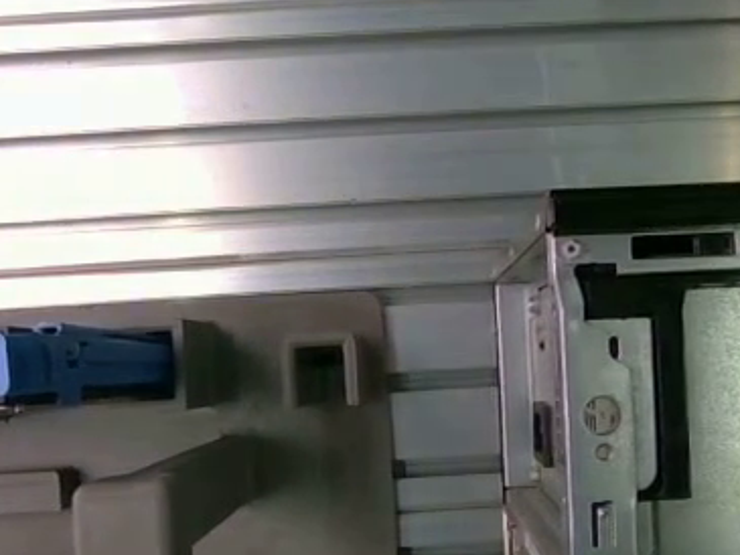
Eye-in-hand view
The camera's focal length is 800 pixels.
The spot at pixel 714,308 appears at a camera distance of 204 millimetres.
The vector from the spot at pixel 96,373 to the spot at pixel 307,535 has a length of 139 millimetres.
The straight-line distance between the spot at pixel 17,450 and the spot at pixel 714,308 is 307 millimetres.
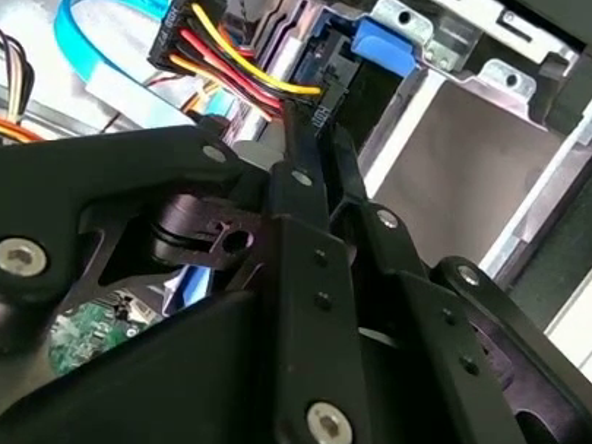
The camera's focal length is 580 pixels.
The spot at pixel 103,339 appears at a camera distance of 342 millimetres.
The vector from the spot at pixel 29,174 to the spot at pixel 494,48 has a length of 128 millimetres.
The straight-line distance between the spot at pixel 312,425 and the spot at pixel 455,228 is 180 millimetres.
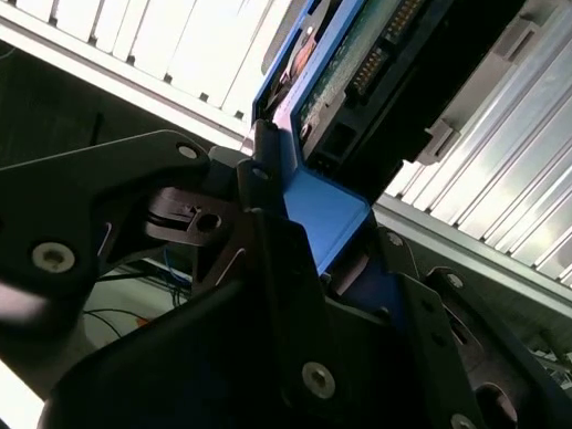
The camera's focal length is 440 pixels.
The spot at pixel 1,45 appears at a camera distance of 1203 millimetres.
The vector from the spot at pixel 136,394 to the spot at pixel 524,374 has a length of 87 millimetres.
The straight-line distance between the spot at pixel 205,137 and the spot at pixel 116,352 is 413 millimetres.
